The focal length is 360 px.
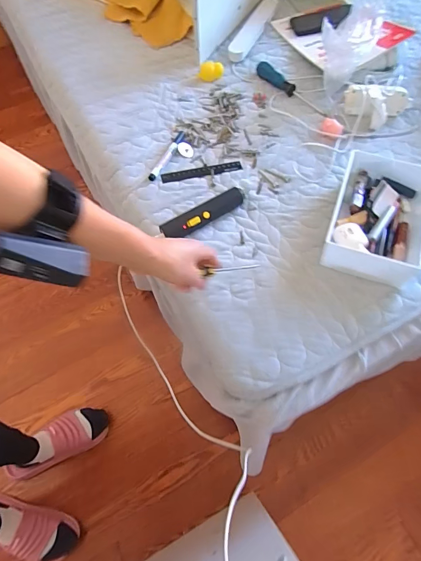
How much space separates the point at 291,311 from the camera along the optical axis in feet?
1.839

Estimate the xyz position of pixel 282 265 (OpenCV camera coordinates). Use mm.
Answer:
(122, -24, 605)

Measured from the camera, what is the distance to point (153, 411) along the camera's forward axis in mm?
943

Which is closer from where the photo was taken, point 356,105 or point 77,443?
point 356,105

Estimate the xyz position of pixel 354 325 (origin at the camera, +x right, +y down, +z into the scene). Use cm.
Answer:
(22.1, 7.0, 54.7)

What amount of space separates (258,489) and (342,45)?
0.981 m

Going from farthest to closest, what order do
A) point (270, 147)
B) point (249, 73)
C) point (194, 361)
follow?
point (249, 73) → point (270, 147) → point (194, 361)

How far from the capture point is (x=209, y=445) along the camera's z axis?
0.897m

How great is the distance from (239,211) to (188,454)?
0.612 meters

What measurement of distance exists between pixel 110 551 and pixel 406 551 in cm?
67.7

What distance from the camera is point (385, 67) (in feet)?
2.697

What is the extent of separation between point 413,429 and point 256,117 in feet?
2.789

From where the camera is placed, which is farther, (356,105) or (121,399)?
(121,399)

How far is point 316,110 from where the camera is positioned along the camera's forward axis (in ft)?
2.598

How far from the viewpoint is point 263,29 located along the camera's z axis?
914 mm

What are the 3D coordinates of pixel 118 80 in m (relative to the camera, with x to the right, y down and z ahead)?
(-0.204, -0.448, 0.843)

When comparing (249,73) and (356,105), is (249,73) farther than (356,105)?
Yes

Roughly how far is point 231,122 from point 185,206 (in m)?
0.245

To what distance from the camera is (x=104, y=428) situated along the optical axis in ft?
2.975

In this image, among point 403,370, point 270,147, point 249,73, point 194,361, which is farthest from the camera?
point 403,370

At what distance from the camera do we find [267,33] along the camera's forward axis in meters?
0.910

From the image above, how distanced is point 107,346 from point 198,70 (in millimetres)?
731

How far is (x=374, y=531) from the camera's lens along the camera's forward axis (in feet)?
2.649
